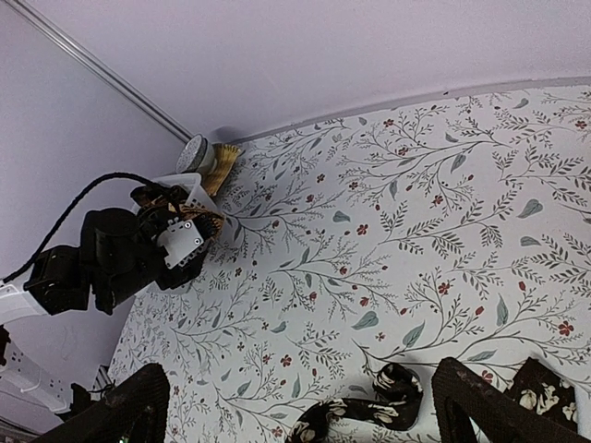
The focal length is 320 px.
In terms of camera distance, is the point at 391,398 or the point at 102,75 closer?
the point at 391,398

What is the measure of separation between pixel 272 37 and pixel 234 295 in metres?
0.45

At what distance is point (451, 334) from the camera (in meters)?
0.28

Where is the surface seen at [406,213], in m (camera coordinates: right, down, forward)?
(0.138, -0.007, 0.381)

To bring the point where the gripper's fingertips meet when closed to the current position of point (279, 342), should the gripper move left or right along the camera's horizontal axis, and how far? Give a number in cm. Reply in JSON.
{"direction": "left", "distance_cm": 2.5}

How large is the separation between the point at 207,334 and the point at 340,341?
0.26 m

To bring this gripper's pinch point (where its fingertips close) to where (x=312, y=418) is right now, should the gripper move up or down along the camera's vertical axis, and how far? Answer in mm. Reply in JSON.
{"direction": "down", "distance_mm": 154}

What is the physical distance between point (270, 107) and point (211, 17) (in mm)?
245

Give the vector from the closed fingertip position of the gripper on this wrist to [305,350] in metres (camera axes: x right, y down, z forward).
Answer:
(0.009, 0.112, 0.280)

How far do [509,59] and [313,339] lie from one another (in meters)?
0.47

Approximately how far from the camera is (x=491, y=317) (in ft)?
0.84

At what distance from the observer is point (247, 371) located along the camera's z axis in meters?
0.41

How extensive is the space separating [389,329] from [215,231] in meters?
0.25

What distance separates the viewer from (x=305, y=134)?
0.62 m

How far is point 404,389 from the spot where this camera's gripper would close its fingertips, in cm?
21.6

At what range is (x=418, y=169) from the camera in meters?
0.40

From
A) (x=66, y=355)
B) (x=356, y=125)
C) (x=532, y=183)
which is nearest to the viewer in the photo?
(x=532, y=183)

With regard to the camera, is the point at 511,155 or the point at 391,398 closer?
the point at 391,398

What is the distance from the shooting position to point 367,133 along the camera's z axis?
19.70 inches

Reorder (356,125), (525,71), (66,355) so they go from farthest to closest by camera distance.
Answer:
1. (66,355)
2. (356,125)
3. (525,71)

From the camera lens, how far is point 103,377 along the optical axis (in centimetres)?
68.3

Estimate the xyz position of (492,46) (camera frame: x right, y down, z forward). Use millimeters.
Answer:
(276, -243, 338)

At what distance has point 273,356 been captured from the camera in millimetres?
397

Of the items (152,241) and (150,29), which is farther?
(150,29)

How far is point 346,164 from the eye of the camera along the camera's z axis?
0.50m

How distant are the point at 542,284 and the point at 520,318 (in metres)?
0.04

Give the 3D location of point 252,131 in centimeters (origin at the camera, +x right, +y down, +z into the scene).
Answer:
(-11.5, -22.8, 79.0)
